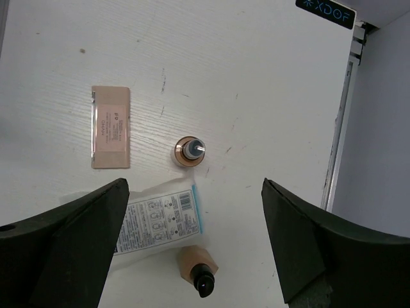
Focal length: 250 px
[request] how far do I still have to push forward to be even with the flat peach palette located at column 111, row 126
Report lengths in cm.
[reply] Looks like 14.9 cm.
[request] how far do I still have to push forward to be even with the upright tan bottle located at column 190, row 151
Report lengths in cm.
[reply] Looks like 9.2 cm.
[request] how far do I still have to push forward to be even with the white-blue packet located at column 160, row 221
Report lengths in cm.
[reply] Looks like 4.4 cm.
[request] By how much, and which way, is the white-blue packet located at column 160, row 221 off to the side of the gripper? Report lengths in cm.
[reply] Should be 4.6 cm left.
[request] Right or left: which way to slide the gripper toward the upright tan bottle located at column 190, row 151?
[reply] Left.
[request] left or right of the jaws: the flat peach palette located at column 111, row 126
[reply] For the flat peach palette located at column 111, row 126, it's left.
